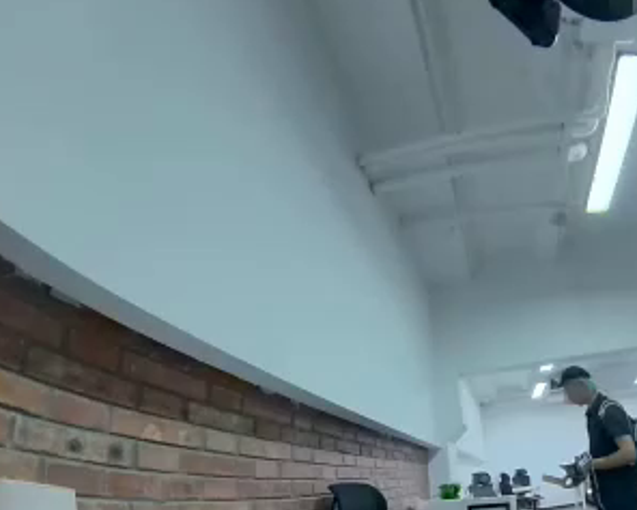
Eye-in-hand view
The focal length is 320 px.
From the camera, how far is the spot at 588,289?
about 2465 millimetres

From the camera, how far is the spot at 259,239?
about 986 millimetres

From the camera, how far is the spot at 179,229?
about 741 millimetres

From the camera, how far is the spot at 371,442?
about 1491 millimetres

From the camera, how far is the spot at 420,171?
about 2066 millimetres

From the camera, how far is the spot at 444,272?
about 3085 millimetres

